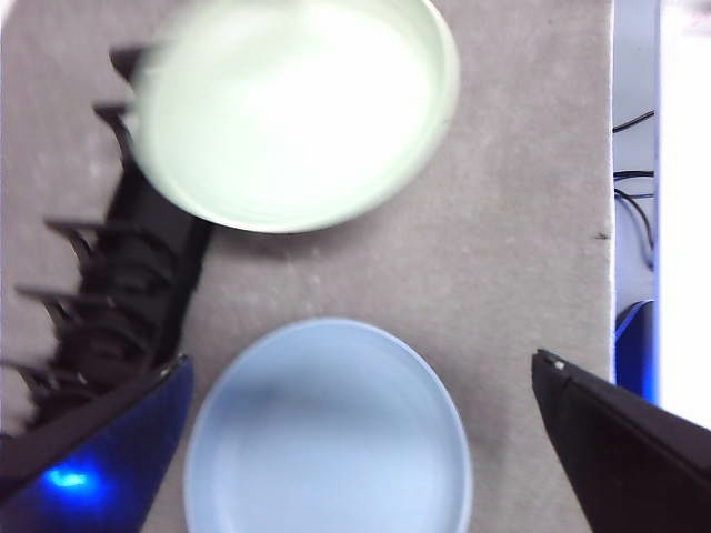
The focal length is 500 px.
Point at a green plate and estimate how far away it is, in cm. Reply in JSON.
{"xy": [290, 106], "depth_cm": 37.6}
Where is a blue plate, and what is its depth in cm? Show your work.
Location: (327, 433)
Edge pixels: (193, 425), (461, 425)
Size in the image = 461 - 193 = 268 px
Real size: about 19.5 cm
Depth = focal length * real size / size in the image = 500 * 19.5 / 268 = 36.4 cm
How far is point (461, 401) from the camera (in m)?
0.34
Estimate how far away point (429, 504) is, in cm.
32.4
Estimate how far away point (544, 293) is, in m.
0.35
